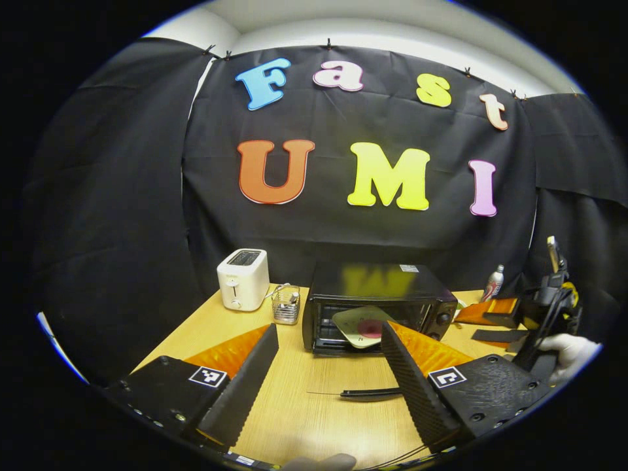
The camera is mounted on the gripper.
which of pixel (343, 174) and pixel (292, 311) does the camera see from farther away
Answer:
pixel (343, 174)
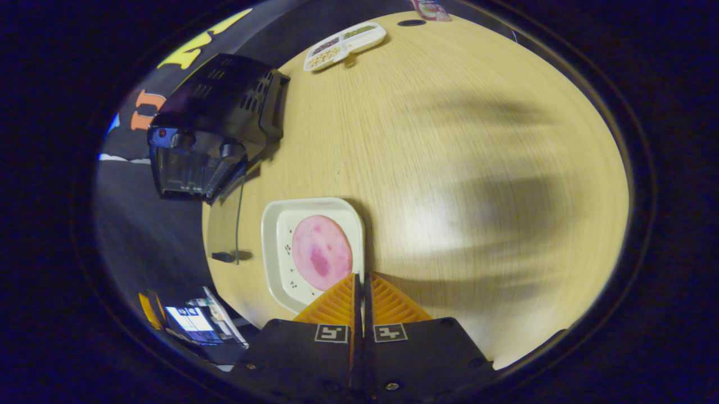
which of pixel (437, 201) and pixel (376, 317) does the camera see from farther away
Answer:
pixel (437, 201)
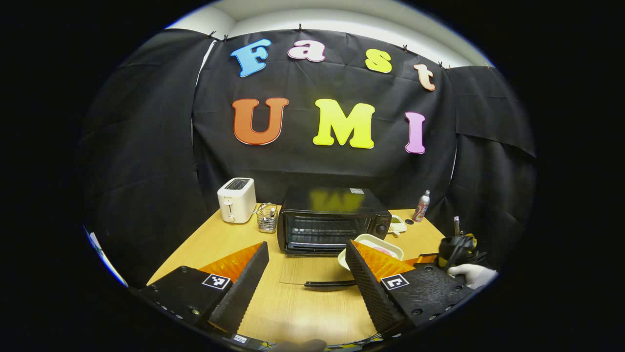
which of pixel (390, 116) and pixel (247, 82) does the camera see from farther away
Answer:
pixel (390, 116)
